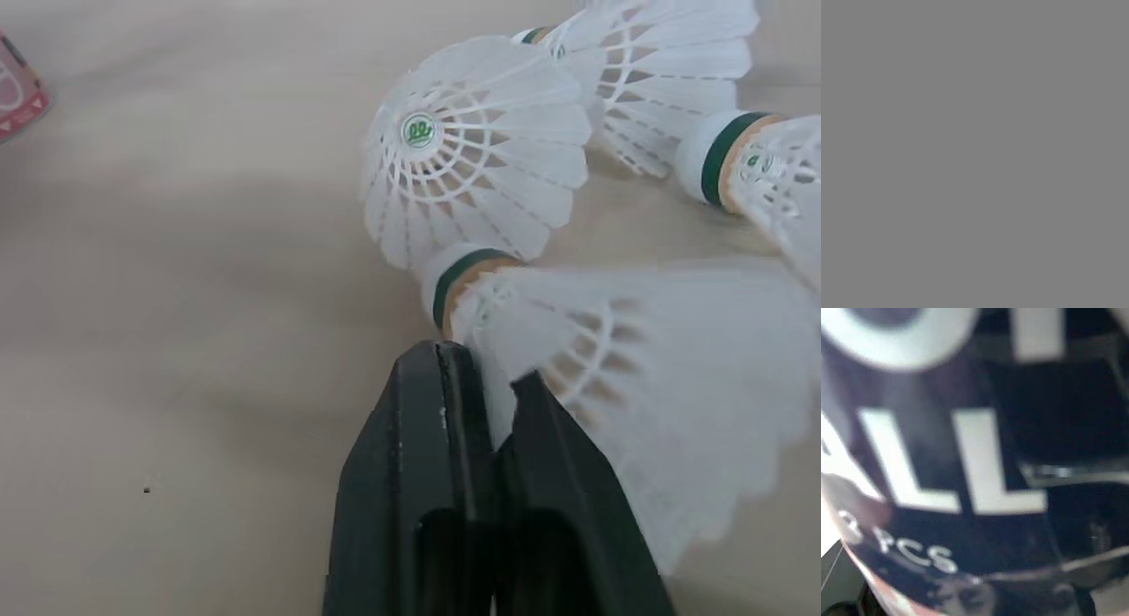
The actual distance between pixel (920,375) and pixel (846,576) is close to 1.7 inches.
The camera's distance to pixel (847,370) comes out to 1.6 inches.
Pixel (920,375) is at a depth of 1.4 inches.
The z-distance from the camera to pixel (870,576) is 2.3 inches.
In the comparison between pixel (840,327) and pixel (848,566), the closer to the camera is pixel (840,327).
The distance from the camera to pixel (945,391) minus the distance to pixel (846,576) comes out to -1.1 inches.
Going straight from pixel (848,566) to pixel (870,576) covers 0.4 inches.
